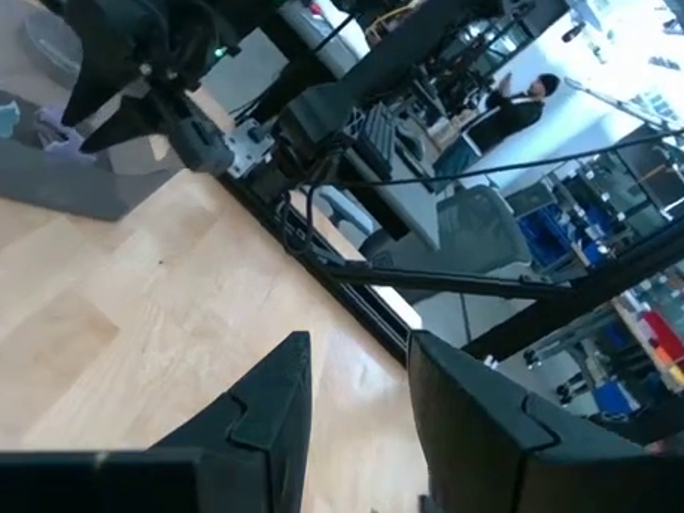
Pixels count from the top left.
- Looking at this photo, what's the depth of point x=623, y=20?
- Point x=623, y=20 sits about 420.9cm away.
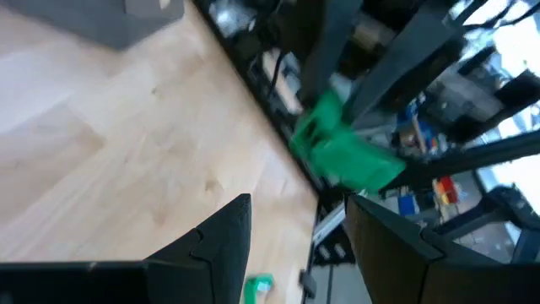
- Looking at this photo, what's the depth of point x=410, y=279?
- Point x=410, y=279 sits about 6.5cm away.
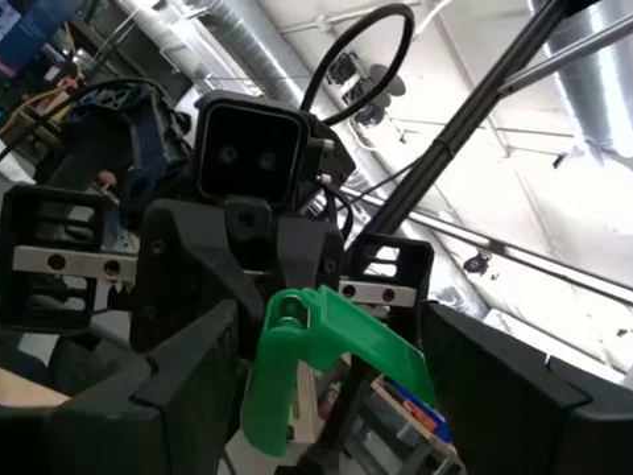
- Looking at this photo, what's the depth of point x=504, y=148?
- Point x=504, y=148 sits about 320.3cm away.
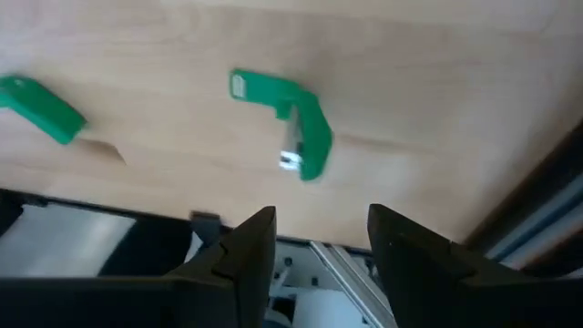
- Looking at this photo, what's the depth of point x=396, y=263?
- Point x=396, y=263 sits about 8.3cm away.
